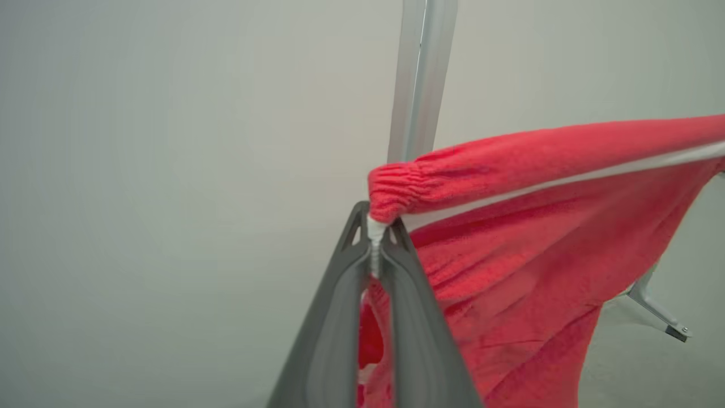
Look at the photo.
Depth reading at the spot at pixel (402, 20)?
33.1 cm
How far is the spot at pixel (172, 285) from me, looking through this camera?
35.6 cm
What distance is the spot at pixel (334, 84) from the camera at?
32.5 cm
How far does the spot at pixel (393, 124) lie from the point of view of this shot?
37.3 cm
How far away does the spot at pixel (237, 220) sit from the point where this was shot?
34.6 cm
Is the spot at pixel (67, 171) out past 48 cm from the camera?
no
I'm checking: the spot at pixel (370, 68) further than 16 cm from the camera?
yes
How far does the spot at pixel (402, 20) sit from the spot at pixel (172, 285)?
45.2 cm
